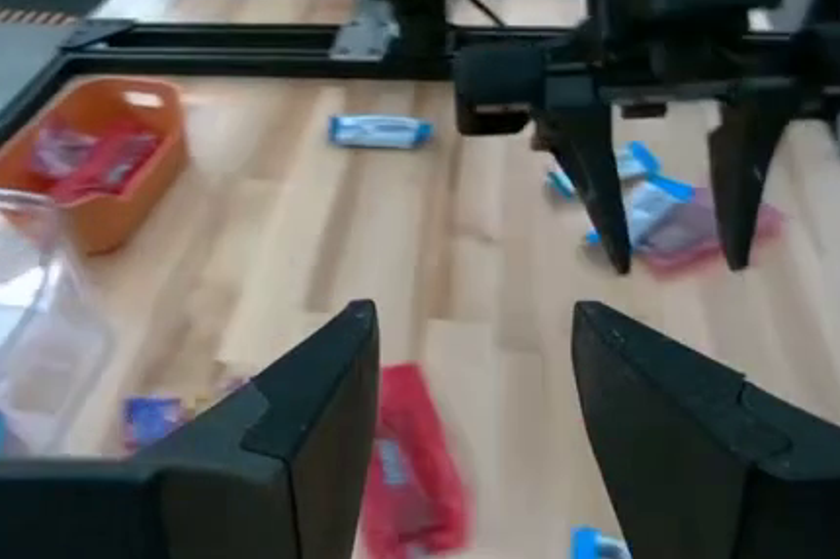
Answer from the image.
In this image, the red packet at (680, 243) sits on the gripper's right.
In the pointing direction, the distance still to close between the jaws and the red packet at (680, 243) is 31.6 cm.
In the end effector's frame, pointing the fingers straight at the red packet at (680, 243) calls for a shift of 17.3 cm right and 11.4 cm down.
